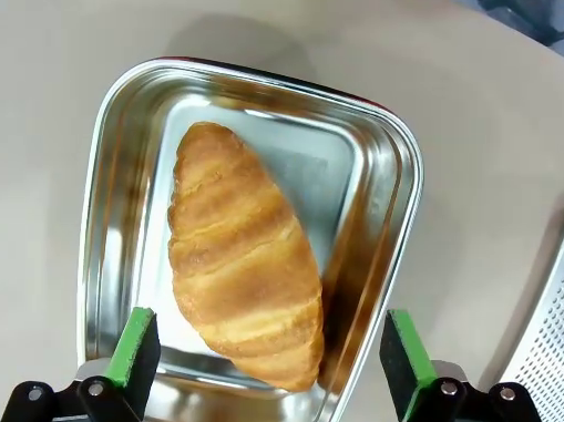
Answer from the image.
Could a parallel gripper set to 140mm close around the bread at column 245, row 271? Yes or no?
yes
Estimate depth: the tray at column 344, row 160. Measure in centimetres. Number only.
19.6
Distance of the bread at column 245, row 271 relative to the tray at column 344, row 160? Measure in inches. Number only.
2.9
